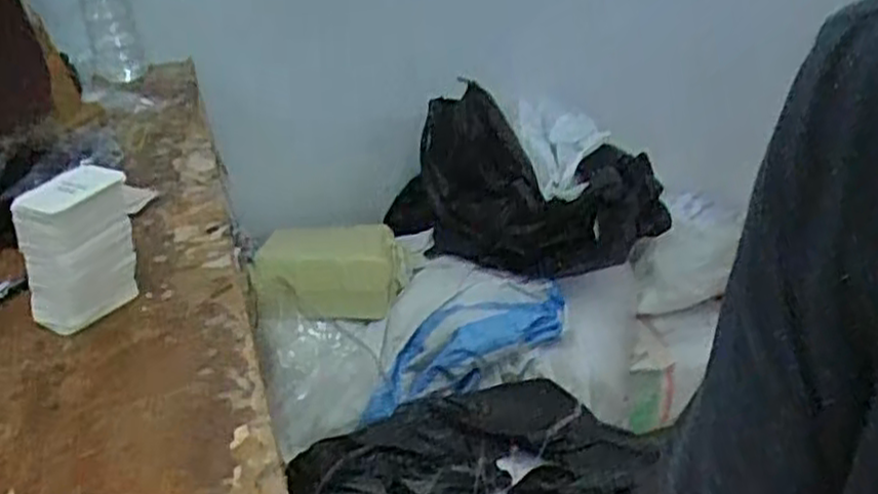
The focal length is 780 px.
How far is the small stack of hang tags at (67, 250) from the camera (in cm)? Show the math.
Opposite edges: (64, 172), (93, 323)
Physical size ≈ 11.9 cm
Size in pixels = √((93 - 64)² + (323 - 172)²) = 154 px
Distance from the camera = focal length · physical size / size in pixels = 780 · 11.9 / 154 = 60.3 cm
